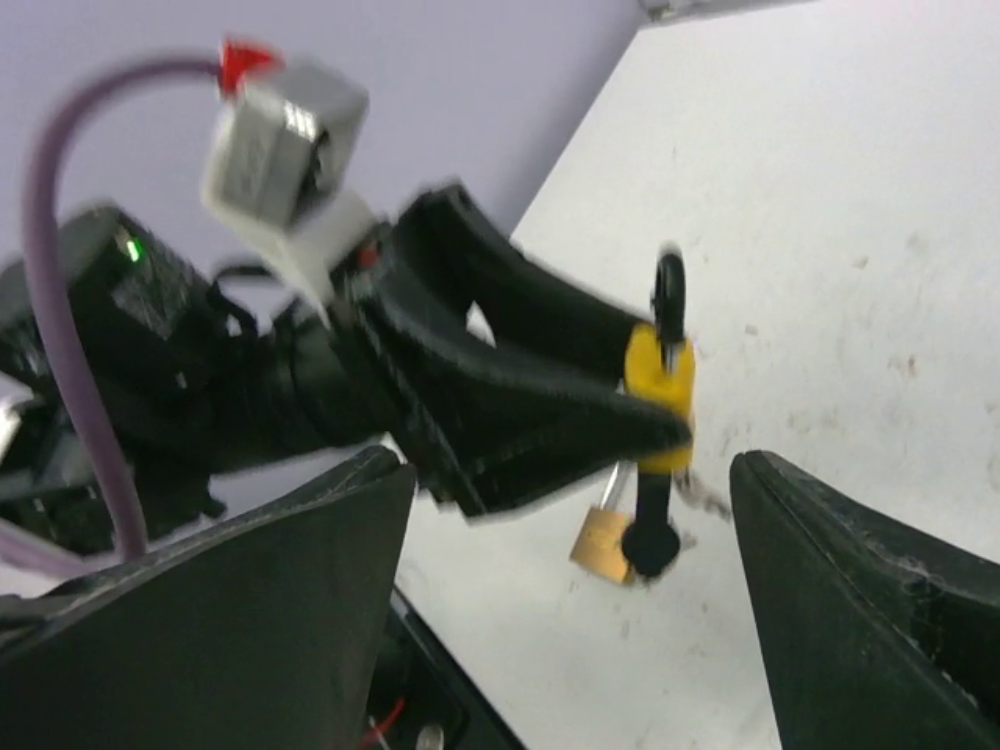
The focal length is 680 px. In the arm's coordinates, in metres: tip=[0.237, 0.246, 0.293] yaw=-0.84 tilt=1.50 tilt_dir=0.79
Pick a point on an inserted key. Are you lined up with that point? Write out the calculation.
Inserted key: pixel (650, 544)
Where the gripper would land if lowered straight down: (946, 674)
Gap right in the image ≈ -0.047 m
Gap up in the image ≈ 0.023 m
Image right, in the arm's axes = (cos(yaw), sin(yaw)) = (cos(-0.84), sin(-0.84)) = (0.667, -0.745)
Image up, in the arm's axes = (-sin(yaw), cos(yaw)) = (0.745, 0.667)
Move = gap right × image right + gap up × image up = -0.047 × (0.667, -0.745) + 0.023 × (0.745, 0.667) = (-0.014, 0.050) m
Goal = tip + move = (0.237, 0.246) + (-0.014, 0.050) = (0.223, 0.296) m
Distance to move = √((-0.014)² + 0.050²) = 0.052 m
Lined up (within 0.02 m)? 0.052 ≥ 0.02, so no
